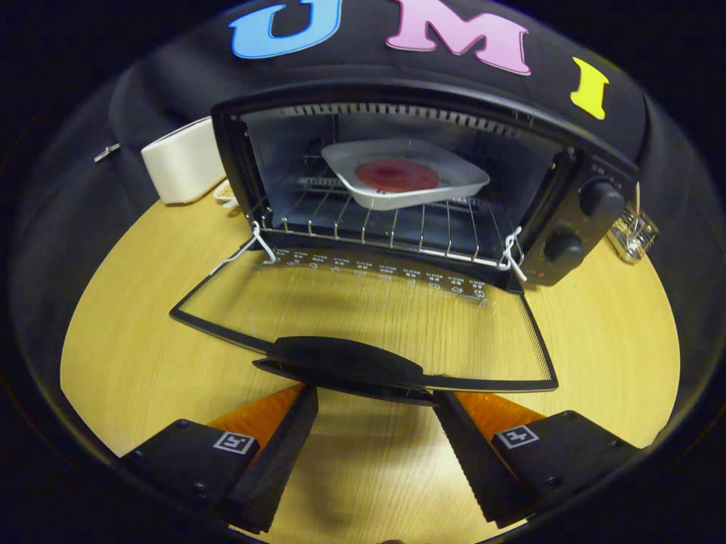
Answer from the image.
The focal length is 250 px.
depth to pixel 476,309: 0.200m.
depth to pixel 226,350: 0.171m.
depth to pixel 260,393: 0.152m.
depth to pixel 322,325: 0.189m.
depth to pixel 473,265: 0.208m.
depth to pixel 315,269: 0.227m.
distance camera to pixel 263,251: 0.241m.
